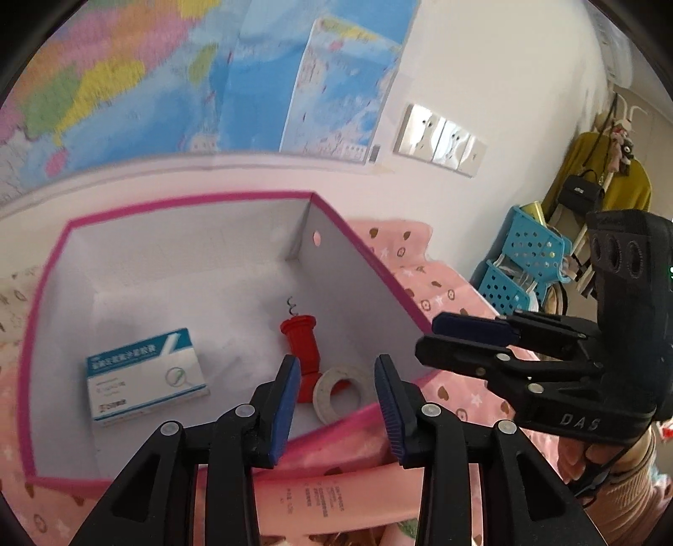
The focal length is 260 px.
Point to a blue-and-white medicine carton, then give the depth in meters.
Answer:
(145,376), 0.164 meters

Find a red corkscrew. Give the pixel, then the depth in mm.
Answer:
[303, 349], 237 mm

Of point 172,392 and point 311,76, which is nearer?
point 172,392

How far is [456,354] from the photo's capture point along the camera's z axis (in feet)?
0.360

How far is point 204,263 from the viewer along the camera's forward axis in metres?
0.278

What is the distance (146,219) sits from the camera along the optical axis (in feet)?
0.657

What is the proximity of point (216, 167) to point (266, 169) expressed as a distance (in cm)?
6.0

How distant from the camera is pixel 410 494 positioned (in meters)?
0.145

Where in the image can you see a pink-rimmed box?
[370, 261]

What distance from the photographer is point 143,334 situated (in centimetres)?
20.7

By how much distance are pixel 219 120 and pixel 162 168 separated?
0.078 meters

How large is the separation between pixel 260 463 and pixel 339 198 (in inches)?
13.78

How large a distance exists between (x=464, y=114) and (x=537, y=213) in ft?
1.567

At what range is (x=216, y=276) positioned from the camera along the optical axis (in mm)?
288

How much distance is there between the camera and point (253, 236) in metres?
0.290

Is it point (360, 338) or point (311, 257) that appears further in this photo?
point (311, 257)

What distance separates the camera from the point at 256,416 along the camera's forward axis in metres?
0.076

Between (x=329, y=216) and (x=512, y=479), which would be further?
(x=329, y=216)

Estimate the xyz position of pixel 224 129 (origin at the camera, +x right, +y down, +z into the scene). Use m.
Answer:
(-0.118, -0.173, 0.215)

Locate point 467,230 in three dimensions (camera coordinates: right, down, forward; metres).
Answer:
(0.338, -0.164, 0.599)
